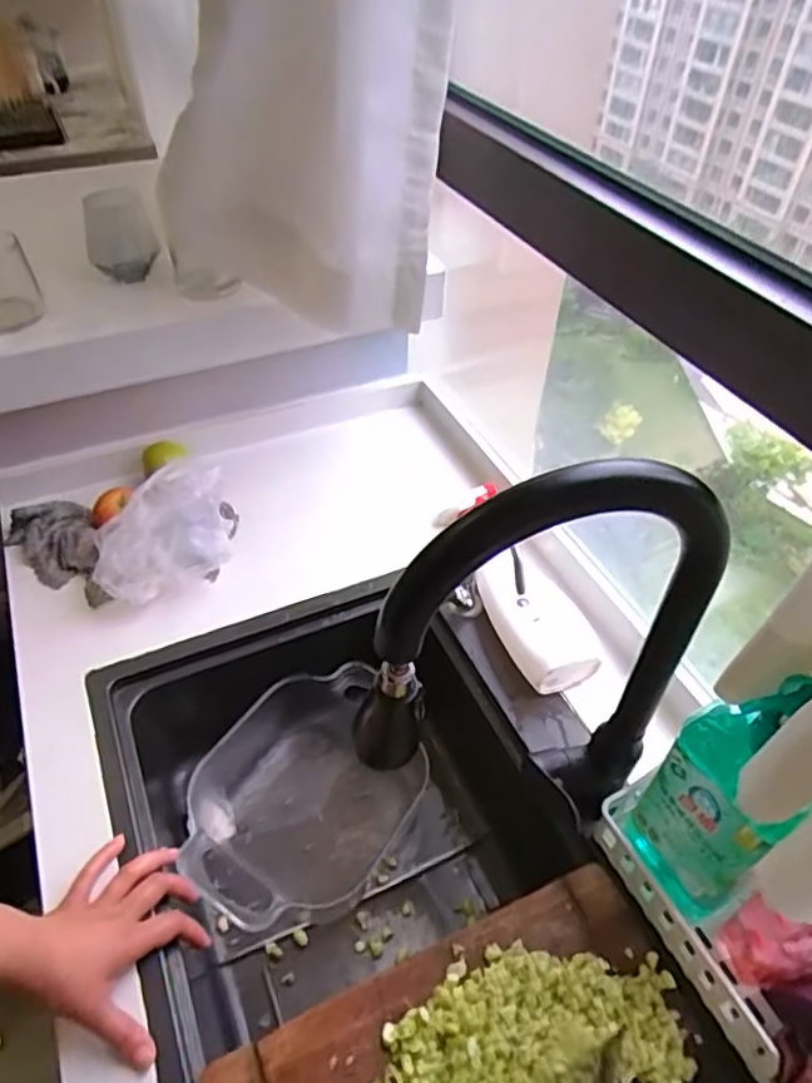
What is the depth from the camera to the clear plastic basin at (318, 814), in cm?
82.2
